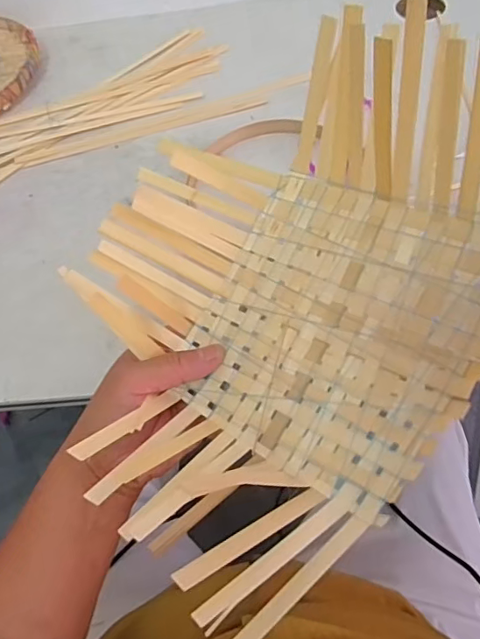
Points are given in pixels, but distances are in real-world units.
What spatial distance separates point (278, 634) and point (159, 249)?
249 millimetres

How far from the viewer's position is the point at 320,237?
0.329m

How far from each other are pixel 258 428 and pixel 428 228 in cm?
15.0

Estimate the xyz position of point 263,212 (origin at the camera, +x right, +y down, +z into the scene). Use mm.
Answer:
(15, -73, 349)

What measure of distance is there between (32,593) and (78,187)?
0.381 m

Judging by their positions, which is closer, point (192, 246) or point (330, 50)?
point (330, 50)

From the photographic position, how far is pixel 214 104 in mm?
587

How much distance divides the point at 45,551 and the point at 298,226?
254 mm

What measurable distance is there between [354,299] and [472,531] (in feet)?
1.254

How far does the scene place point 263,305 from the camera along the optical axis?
336 millimetres

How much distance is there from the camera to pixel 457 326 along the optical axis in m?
0.274

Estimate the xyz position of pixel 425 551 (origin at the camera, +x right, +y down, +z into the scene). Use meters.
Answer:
(0.183, 0.228, 0.522)

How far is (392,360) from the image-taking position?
0.289m

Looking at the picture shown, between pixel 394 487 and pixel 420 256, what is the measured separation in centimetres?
12.6

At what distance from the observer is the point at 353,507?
265 mm

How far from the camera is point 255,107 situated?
57.5 cm

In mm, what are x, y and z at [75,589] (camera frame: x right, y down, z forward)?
(-100, 164, 315)

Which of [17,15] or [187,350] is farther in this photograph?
[17,15]

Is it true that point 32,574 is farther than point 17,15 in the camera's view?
No

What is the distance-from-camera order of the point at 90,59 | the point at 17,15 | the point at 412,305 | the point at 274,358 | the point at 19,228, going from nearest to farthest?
the point at 412,305 → the point at 274,358 → the point at 19,228 → the point at 90,59 → the point at 17,15

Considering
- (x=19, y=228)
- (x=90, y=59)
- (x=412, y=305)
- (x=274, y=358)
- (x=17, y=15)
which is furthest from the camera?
(x=17, y=15)

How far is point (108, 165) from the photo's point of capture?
0.548 meters

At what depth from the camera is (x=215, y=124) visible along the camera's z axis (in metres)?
0.571
